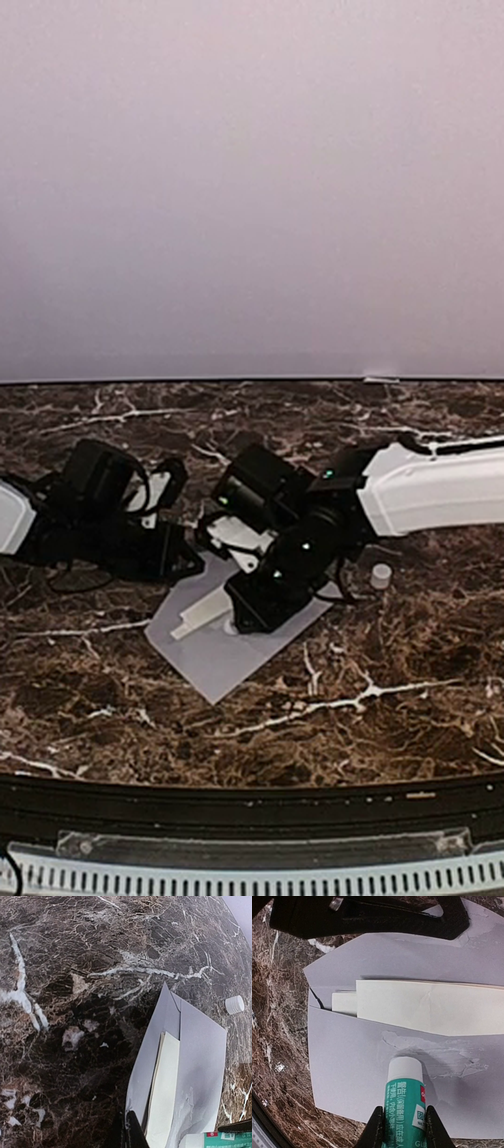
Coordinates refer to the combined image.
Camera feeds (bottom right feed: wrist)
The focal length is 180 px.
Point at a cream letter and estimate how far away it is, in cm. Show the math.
Position in the image: (450, 1008)
Edge pixels: (450, 1036), (453, 983)
Apparent size = √((453 − 450)² + (1036 − 983)²) = 53 px
Real size ≈ 3.3 cm
Depth = focal length × real size / apparent size = 180 × 3.3 / 53 = 11.2 cm
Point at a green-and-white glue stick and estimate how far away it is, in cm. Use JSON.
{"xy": [405, 1095], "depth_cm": 8.7}
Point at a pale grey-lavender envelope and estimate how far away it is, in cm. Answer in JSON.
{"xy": [371, 1090], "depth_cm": 12.8}
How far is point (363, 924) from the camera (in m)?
0.065
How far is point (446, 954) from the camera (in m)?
0.105
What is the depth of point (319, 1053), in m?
0.133
